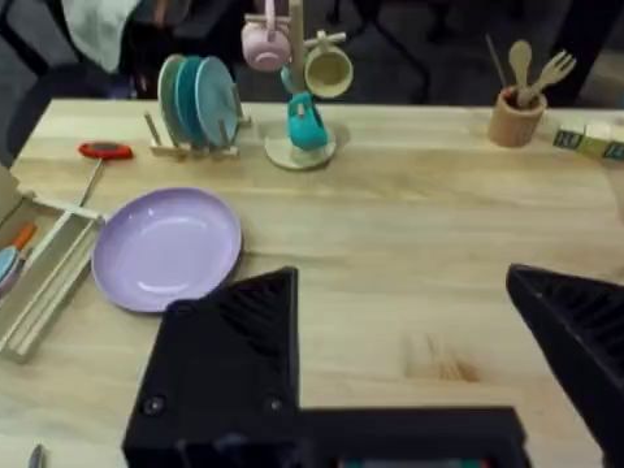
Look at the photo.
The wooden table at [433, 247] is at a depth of 55.9 cm.
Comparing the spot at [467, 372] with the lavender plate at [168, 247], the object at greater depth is the lavender plate at [168, 247].
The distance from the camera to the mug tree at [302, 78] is 57.9 cm.
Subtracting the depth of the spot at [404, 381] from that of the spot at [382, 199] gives 13.6 cm.
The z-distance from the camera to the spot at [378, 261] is 54.9 cm.
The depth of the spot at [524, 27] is 231.9 cm.
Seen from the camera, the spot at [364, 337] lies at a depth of 49.6 cm.
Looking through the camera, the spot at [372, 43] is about 226.1 cm away.
